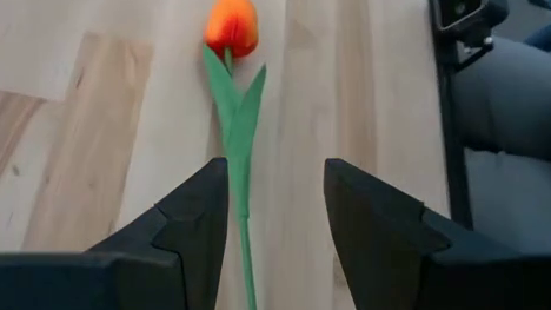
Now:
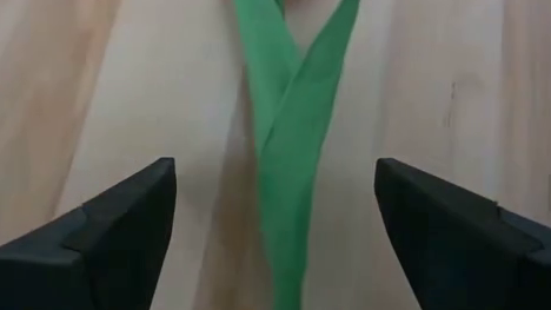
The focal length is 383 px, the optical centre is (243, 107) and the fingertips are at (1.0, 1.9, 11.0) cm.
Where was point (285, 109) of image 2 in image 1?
[235, 123]
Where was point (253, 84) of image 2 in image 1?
[220, 112]
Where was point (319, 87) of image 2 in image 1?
[250, 114]
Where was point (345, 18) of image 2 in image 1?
[260, 81]
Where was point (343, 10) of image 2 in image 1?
[259, 77]
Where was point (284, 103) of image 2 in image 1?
[234, 120]
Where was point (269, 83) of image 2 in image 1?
[228, 111]
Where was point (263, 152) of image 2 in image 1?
[226, 144]
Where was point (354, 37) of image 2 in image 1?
[264, 90]
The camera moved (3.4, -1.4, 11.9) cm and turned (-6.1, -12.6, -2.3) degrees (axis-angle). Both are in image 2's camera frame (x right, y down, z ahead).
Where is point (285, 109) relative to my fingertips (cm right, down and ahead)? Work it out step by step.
Same point in image 1: (235, 123)
Lens distortion: small
Without the rotation = (235, 123) rotated by (6.1, 12.6, 2.3) degrees = (321, 83)
Disparity in x = 321 - 285 = 36 px
Pixels from centre = 321 - 243 = 78 px
Depth = (focal length * move right - pixels from centre * move ahead) / disparity = (383 * 3.4 - 78 * 11.9) / 36 = (1302.2 - 928.2) / 36 = 374 / 36 = 10.4 cm
Right of the camera = (x - centre x) * depth / focal length = (285 - 243) * 10.4 / 383 = 1.1 cm
Down from the camera = (y - centre y) * depth / focal length = (109 - 107) * 10.4 / 383 = 0.1 cm
From the fingertips = (right, down, depth) - fingertips = (1.1, 0.1, 10.4) - (1.0, 1.9, 11.0) = (0.1, -1.8, -0.6) cm
Is that point where the fingertips would close? no
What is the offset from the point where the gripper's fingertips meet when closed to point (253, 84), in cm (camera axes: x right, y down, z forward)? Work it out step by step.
Same point in image 1: (220, 112)
Lens distortion: small
Without the rotation = (220, 112) rotated by (6.1, 12.6, 2.3) degrees = (306, 72)
Disparity in x = 306 - 253 = 53 px
Pixels from centre = 306 - 243 = 63 px
Depth = (focal length * move right - pixels from centre * move ahead) / disparity = (383 * 3.4 - 63 * 11.9) / 53 = (1302.2 - 749.7) / 53 = 552.5 / 53 = 10.4 cm
Right of the camera = (x - centre x) * depth / focal length = (253 - 243) * 10.4 / 383 = 0.3 cm
Down from the camera = (y - centre y) * depth / focal length = (84 - 107) * 10.4 / 383 = -0.6 cm
From the fingertips = (right, down, depth) - fingertips = (0.3, -0.6, 10.4) - (1.0, 1.9, 11.0) = (-0.7, -2.5, -0.6) cm
Is that point where the fingertips would close? no
